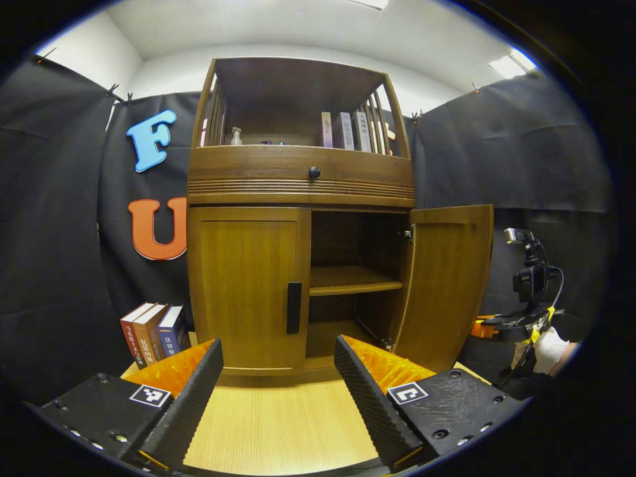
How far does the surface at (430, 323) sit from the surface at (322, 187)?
about 429 mm
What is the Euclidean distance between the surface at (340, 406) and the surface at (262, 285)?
about 432 mm
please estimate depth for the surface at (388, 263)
about 647 mm
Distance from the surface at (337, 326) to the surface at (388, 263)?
about 379 mm
